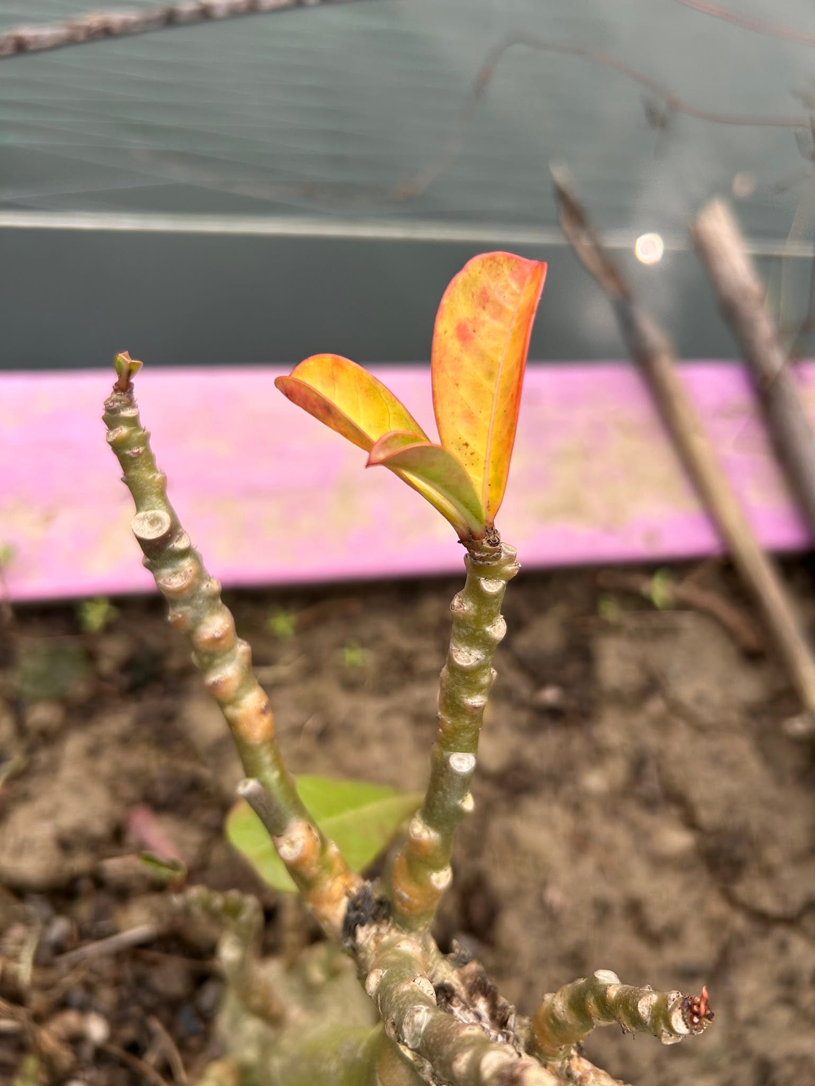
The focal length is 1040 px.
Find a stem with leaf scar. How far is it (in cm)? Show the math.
Location: (225, 659)
Edge pixels: (121, 355), (338, 933)
Span in pixels = √((338 − 121)² + (933 − 355)²) = 617 px
Physical span ≈ 10.0 cm
Distance from the camera = focal length × physical span / span in pixels = 1040 × 10.0 / 617 = 16.9 cm
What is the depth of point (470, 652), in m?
0.15
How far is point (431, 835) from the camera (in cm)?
17.5
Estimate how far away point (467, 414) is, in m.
0.15
